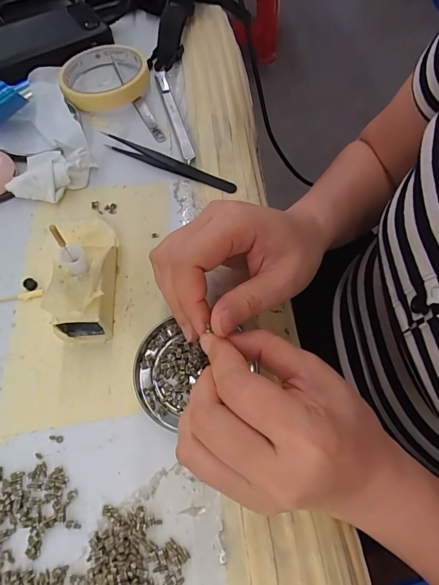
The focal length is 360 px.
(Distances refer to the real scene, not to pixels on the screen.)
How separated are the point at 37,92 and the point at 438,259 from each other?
385mm

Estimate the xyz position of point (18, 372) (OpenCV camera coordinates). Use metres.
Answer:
(-0.135, 0.054, 0.242)

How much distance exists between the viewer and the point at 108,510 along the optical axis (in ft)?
0.67

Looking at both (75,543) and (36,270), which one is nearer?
(75,543)

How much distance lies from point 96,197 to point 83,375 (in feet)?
0.50

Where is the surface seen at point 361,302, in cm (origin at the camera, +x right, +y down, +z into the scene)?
(13.6, 1.0, 34.3)

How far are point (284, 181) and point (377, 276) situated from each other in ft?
3.71

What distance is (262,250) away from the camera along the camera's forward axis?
209mm

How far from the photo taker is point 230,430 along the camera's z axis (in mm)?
153

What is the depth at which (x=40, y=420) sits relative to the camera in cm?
22.8

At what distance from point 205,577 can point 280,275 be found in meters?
0.17

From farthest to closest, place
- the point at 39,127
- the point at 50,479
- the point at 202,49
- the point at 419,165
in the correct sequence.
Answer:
the point at 202,49 > the point at 39,127 > the point at 419,165 > the point at 50,479

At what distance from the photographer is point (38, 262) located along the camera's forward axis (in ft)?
0.91

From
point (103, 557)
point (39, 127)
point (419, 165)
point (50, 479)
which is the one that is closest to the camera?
point (103, 557)

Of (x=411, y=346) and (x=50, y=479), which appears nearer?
(x=50, y=479)

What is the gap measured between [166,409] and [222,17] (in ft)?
1.52

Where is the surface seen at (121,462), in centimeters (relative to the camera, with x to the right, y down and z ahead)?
(-5.9, 10.3, 21.8)

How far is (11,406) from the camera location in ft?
0.76

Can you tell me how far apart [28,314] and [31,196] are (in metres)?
0.10

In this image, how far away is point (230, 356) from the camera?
0.17 metres

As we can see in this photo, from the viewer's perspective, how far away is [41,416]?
9.00 inches

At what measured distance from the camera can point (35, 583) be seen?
0.617ft

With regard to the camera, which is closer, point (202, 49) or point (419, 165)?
point (419, 165)
